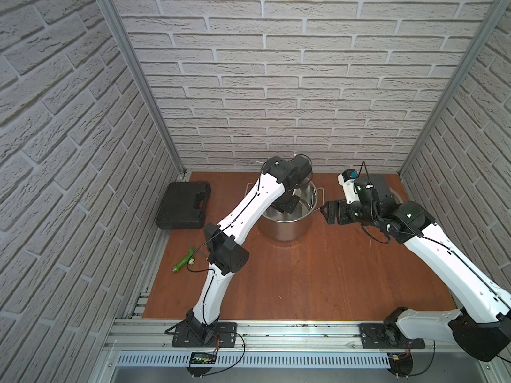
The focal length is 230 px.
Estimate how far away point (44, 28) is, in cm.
52.6
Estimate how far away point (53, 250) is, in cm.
55.7
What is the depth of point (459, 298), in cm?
43.3
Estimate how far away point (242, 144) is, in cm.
113.9
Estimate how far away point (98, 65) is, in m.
0.69
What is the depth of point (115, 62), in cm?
76.8
